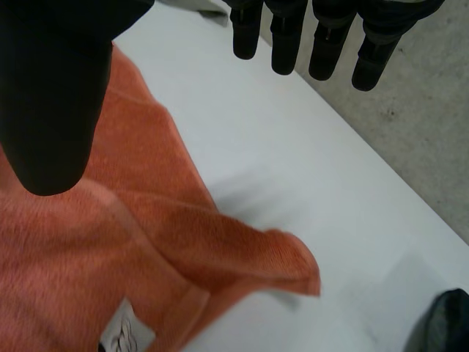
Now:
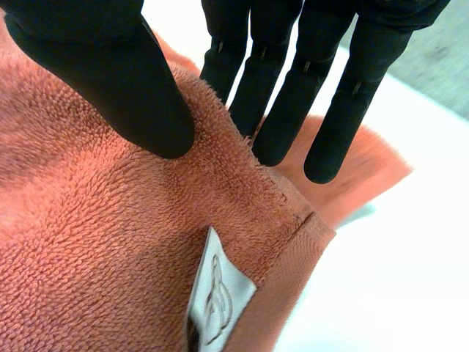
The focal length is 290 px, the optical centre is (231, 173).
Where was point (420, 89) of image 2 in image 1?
[373, 141]
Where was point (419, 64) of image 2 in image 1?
[376, 119]
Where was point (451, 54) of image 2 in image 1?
[401, 118]
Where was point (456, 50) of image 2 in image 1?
[405, 116]
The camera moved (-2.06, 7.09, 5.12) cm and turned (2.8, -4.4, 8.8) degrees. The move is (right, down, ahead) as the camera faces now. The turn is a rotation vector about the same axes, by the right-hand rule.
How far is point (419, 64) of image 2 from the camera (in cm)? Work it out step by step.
Match in image 1: (376, 119)
Lens distortion: small
With the camera's turn undone = (376, 119) rotated by (-2.8, 4.4, -8.8) degrees = (394, 108)
Disparity in y = 108 − 64 = 44 px
Pixels from centre = 108 − 173 = -65 px
Depth = (focal length × move down − pixels from centre × move ahead) ÷ disparity = (290 × 7.09 − (-65) × 5.12) ÷ 44 = (2056.1 − (-332.8)) ÷ 44 = 2388.9 ÷ 44 = 54.3 cm
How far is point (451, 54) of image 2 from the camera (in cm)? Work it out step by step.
Match in image 1: (401, 118)
Lens distortion: small
With the camera's turn undone = (401, 118) rotated by (-2.8, 4.4, -8.8) degrees = (420, 102)
Disparity in y = 102 − 54 = 48 px
Pixels from centre = 102 − 173 = -71 px
Depth = (focal length × move down − pixels from centre × move ahead) ÷ disparity = (290 × 7.09 − (-71) × 5.12) ÷ 48 = (2056.1 − (-363.52)) ÷ 48 = 2419.62 ÷ 48 = 50.4 cm
